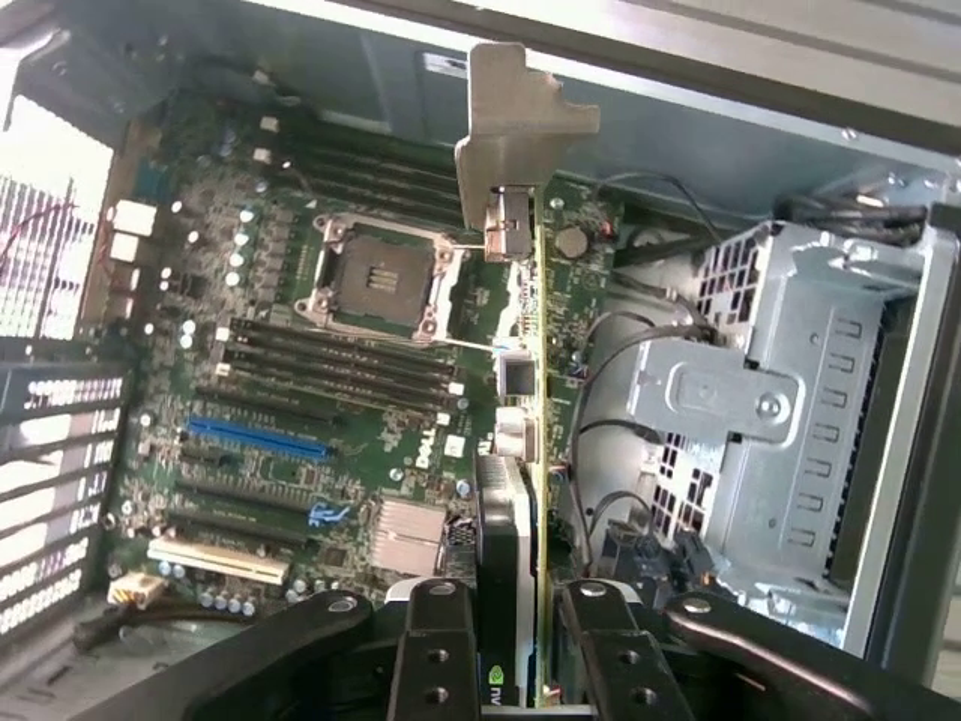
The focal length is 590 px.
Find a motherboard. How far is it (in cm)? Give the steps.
Pixel: (299, 347)
Endpoints: (124, 330), (566, 442)
Apparent span = sqrt((566 - 124)^2 + (442 - 330)^2) = 456 px
Physical span ≈ 29.0 cm
Distance = focal length * physical span / apparent span = 590 * 29.0 / 456 = 37.5 cm
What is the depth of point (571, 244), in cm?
37.9
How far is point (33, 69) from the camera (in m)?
0.252
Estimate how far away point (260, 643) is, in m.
0.087
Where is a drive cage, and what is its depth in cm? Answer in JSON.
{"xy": [780, 404], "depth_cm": 31.0}
